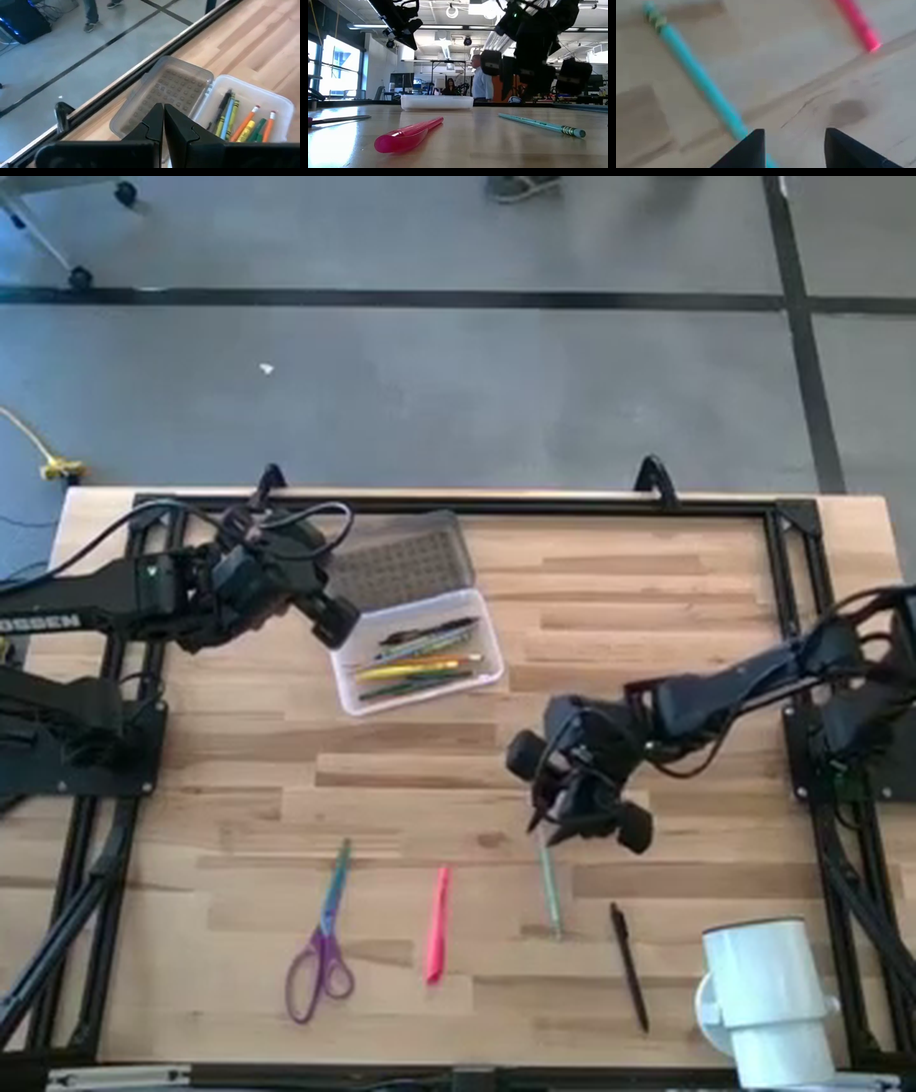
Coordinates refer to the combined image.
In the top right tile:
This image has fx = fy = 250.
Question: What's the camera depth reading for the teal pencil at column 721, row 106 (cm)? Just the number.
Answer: 14.2

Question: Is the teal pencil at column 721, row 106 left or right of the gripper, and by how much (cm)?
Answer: left 3.8

